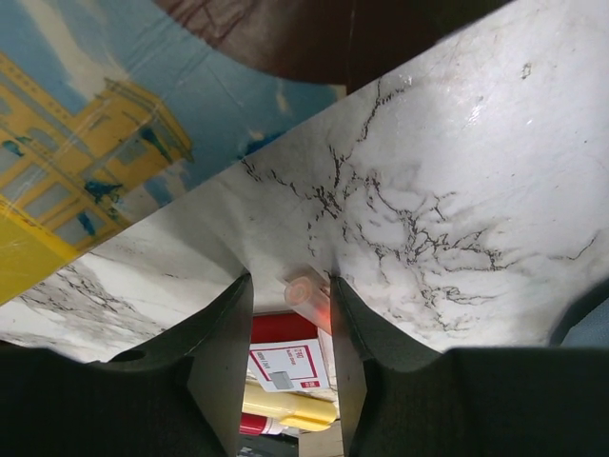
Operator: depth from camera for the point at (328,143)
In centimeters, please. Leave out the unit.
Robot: 9.8
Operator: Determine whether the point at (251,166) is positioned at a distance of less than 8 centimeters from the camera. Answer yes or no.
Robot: No
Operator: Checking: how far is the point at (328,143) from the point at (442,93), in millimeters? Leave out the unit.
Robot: 30
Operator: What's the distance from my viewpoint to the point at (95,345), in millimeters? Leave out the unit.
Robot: 190
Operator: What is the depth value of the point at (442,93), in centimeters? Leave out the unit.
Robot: 8.8
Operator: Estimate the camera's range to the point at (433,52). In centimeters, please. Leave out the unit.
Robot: 8.0
